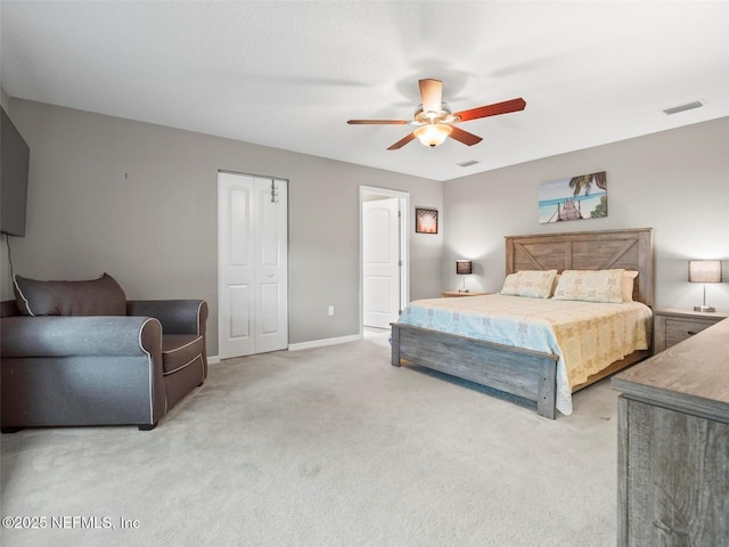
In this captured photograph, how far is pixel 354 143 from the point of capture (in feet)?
13.7

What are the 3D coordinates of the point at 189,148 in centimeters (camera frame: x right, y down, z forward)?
(-182, -130, 381)

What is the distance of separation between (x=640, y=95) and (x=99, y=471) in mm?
4532

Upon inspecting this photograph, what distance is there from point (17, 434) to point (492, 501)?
9.09 ft

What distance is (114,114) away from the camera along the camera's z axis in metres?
3.37

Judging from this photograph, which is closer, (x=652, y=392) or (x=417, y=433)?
(x=652, y=392)

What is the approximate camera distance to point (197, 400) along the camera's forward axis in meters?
2.83

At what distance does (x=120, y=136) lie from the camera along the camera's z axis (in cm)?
345

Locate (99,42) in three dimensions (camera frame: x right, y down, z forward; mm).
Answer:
(-1657, -1444, 2299)

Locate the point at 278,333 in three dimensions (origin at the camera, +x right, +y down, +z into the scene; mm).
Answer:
(-1037, 721, 4430)

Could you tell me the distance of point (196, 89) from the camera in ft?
9.55

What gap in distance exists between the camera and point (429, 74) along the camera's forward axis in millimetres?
2688

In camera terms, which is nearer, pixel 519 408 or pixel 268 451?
pixel 268 451

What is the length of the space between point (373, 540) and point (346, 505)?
232 millimetres

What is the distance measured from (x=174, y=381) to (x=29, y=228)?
1912 mm

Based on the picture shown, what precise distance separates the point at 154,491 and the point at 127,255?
98.4 inches

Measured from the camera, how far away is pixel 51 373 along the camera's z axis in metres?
2.24

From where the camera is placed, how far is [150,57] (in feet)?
8.10

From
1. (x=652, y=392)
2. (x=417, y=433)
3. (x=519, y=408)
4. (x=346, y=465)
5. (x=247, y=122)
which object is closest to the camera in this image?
(x=652, y=392)

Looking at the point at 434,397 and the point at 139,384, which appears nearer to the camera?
the point at 139,384

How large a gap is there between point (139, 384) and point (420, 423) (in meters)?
1.80

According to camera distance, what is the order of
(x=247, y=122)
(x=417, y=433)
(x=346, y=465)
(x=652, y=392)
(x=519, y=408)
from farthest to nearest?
(x=247, y=122), (x=519, y=408), (x=417, y=433), (x=346, y=465), (x=652, y=392)

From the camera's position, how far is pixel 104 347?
2.22 m
